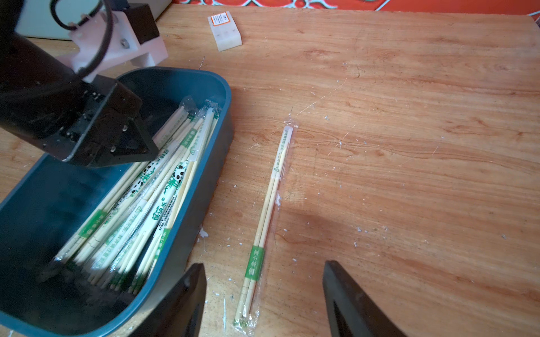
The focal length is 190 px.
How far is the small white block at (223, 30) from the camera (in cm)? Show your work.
True size ≈ 4.8 cm
Edge pixels: (213, 34), (236, 27)
Apparent size = sqrt((236 - 213)^2 + (34 - 27)^2) = 24 px
Depth = focal length * true size / apparent size = 190 * 4.8 / 24 = 38.0 cm
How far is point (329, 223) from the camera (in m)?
0.198
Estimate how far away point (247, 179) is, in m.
0.230
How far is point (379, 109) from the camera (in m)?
0.265
